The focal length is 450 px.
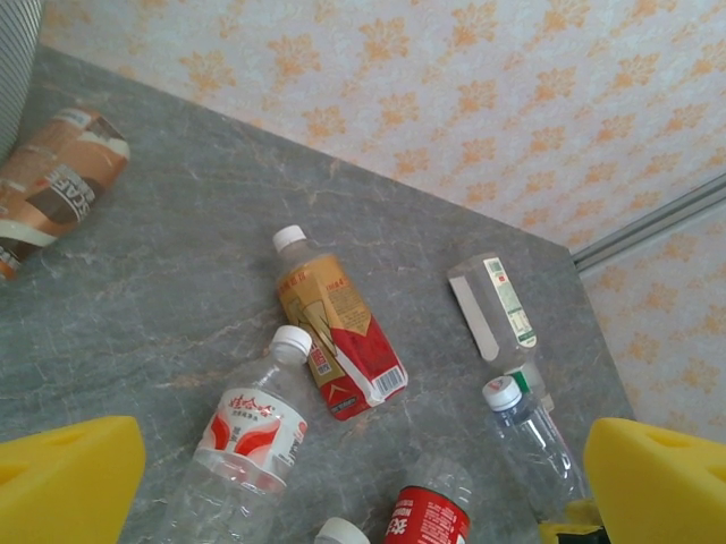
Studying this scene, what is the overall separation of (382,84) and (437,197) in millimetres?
225

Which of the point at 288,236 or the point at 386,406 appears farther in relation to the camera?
the point at 386,406

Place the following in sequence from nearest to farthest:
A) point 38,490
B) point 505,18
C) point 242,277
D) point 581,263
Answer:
1. point 38,490
2. point 242,277
3. point 505,18
4. point 581,263

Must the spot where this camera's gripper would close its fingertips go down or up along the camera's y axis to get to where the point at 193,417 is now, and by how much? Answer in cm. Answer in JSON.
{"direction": "down", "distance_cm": 7.5}

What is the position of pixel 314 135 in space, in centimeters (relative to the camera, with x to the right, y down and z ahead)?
(-5.4, -17.4, 56.2)

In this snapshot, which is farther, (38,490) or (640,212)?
(640,212)

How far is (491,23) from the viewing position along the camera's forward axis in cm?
46.0

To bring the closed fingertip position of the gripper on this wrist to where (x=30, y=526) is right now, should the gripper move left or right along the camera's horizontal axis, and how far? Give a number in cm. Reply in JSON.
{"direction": "left", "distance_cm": 4.8}

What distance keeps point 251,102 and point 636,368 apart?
2.545 ft

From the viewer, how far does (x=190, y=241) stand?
0.406 m

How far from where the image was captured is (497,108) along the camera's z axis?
55.9 centimetres

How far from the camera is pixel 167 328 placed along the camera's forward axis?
0.358 m

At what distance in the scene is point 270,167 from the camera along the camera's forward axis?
1.673 ft

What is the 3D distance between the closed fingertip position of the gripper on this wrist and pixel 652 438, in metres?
0.054

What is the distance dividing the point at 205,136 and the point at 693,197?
30.88 inches

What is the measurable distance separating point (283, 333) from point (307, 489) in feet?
0.422

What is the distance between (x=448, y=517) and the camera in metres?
0.357

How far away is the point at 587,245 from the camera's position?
88.3 centimetres

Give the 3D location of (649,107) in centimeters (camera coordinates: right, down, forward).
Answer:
(38.5, -21.9, 58.3)

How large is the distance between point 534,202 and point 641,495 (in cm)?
72.3

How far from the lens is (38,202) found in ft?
0.975

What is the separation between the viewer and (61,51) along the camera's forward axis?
42.2cm

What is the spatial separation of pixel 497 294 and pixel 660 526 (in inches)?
18.98

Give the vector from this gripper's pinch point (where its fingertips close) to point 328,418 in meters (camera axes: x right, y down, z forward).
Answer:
(-0.028, 0.098, 0.310)

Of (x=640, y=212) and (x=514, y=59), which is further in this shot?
(x=640, y=212)

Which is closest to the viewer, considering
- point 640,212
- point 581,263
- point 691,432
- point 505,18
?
point 505,18

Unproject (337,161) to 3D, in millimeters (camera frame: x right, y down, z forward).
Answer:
(-26, -147, 587)
